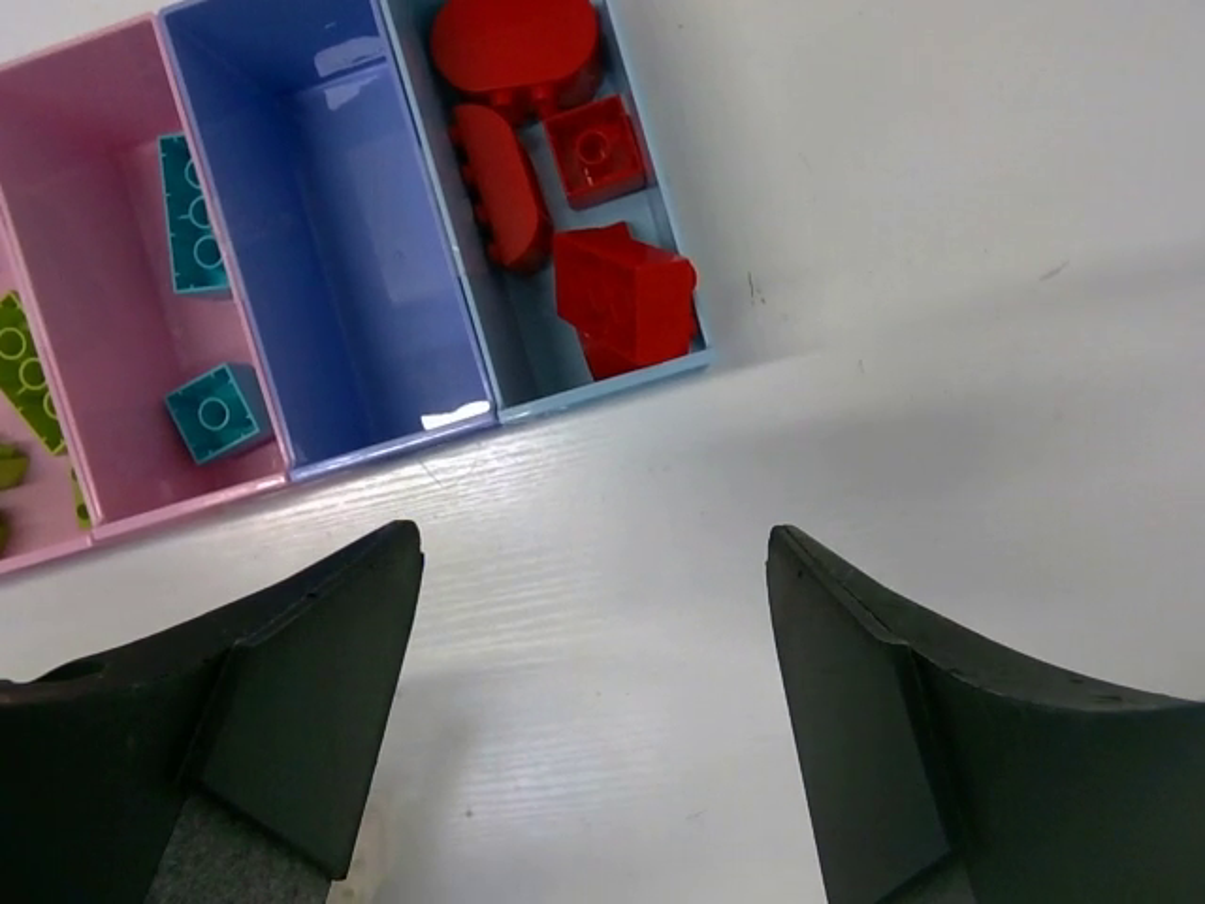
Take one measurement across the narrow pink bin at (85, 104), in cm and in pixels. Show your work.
Actual span ≈ 16.7 cm
Opposite edges: (53, 49), (197, 511)
Apparent span = √((197 - 53)² + (511 - 49)²) = 484 px
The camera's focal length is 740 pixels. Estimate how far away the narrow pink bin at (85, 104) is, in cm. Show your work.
Depth = focal length × actual span / apparent span = 740 × 16.7 / 484 = 25.5 cm
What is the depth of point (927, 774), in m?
0.072
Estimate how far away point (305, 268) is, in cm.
30.0
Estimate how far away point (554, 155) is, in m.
0.284
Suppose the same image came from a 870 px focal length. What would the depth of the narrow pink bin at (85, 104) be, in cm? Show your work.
Depth = focal length × actual span / apparent span = 870 × 16.7 / 484 = 30.0 cm
